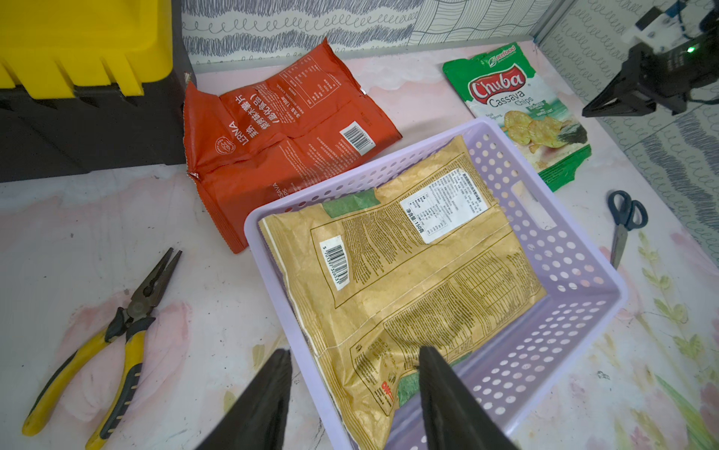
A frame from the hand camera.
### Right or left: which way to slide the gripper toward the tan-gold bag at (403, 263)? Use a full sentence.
To grasp the tan-gold bag at (403, 263), the jaws have to slide right.

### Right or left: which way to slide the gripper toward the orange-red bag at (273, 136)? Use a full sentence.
To grasp the orange-red bag at (273, 136), the jaws have to slide left.

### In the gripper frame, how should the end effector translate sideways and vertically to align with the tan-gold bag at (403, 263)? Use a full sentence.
The in-plane displacement from the gripper axis to the tan-gold bag at (403, 263) amounts to 53 mm right and 77 mm down.

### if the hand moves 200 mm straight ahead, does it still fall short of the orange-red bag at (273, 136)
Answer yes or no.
yes

